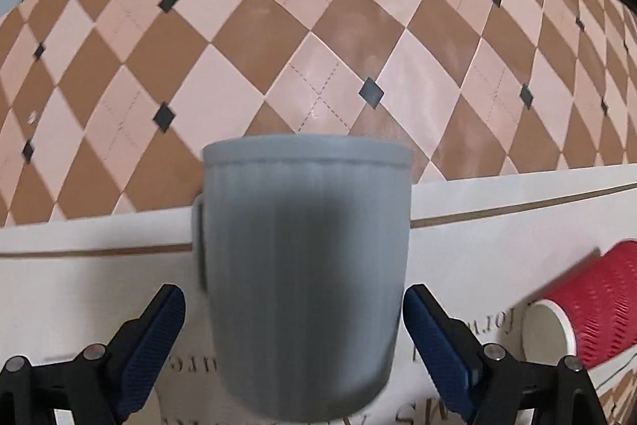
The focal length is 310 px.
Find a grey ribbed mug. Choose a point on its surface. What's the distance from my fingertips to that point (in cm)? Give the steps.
Where the fingertips would meet: at (291, 282), depth: about 13.1 cm
Grey ribbed mug: at (305, 219), depth: about 8.9 cm
Ahead = object depth - fingertip depth = 8.9 - 13.1 = -4.2 cm
Right of the fingertips: about 0.4 cm
Down from the fingertips: about -2.9 cm
Distance = sqrt(ahead^2 + right^2 + down^2) = sqrt((-4.2)^2 + 0.4^2 + (-2.9)^2) = 5.1 cm
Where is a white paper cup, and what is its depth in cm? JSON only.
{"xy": [548, 318], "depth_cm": 13.9}
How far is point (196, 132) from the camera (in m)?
0.178
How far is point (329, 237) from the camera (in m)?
0.090
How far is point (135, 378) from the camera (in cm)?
6.4
